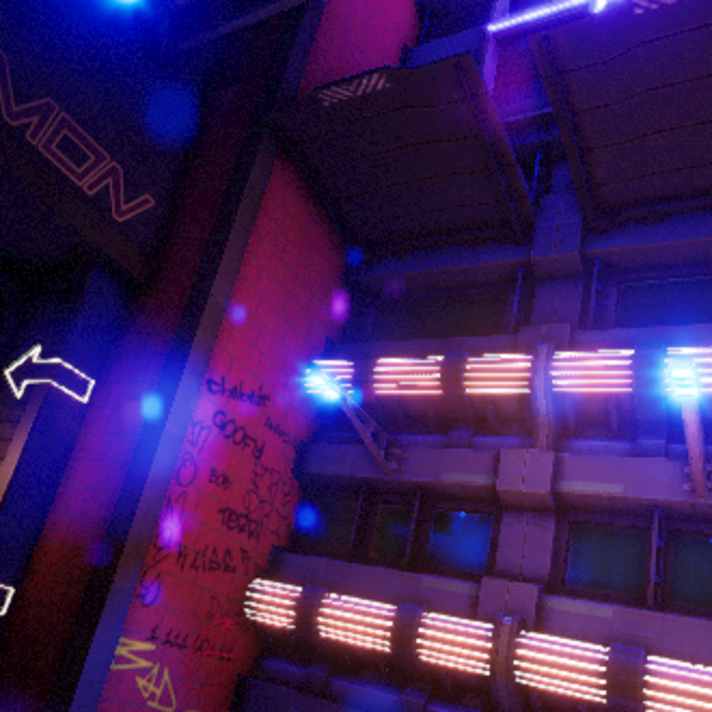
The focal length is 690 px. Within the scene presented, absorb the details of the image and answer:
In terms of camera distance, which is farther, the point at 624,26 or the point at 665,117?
the point at 665,117

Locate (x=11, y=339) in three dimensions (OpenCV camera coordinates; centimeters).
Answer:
(-686, -31, 1299)

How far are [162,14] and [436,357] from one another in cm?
825

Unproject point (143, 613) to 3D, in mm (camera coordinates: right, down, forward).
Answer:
(-3355, 4063, 10254)

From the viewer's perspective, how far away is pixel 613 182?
13.2 metres

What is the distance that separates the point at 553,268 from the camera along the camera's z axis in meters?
14.0

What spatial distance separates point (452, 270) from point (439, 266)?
0.30 meters

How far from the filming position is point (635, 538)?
11480mm

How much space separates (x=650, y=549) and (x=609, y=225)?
590 cm

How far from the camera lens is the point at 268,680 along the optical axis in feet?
40.6

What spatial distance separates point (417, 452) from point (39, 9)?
400 inches

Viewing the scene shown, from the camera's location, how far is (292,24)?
14.7 metres

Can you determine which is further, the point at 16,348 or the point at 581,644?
the point at 16,348

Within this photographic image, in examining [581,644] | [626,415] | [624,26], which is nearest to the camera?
[581,644]

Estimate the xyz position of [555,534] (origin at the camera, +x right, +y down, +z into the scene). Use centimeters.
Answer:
(324, 300, 1184)

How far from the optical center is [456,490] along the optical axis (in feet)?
41.4

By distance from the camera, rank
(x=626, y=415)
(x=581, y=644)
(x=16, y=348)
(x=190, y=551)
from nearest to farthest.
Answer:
(x=581, y=644)
(x=190, y=551)
(x=626, y=415)
(x=16, y=348)

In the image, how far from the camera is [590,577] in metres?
11.4

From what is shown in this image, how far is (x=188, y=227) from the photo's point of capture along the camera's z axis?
43.7 ft

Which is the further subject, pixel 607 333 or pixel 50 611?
pixel 607 333

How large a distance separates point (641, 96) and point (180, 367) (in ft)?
27.4

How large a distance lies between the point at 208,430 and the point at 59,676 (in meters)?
4.51

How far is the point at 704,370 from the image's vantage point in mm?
11093
